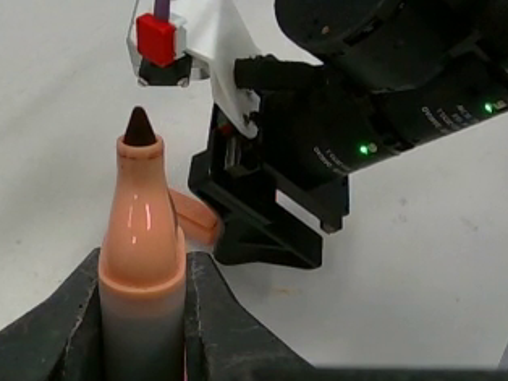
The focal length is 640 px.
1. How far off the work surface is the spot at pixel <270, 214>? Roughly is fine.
It's 93 mm up.
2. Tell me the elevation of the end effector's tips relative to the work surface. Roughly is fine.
The drop is 234 mm.
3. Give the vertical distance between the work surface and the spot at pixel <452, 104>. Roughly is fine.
Its height is 179 mm.
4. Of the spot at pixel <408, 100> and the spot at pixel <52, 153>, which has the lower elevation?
The spot at pixel <52, 153> is lower.
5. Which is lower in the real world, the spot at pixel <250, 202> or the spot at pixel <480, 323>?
It's the spot at pixel <480, 323>.
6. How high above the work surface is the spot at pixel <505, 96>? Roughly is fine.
Its height is 190 mm.
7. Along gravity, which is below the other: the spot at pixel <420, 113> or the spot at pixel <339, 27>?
It's the spot at pixel <420, 113>.
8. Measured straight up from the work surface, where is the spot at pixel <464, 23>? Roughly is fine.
Its height is 221 mm.
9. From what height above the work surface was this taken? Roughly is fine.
It's 366 mm up.
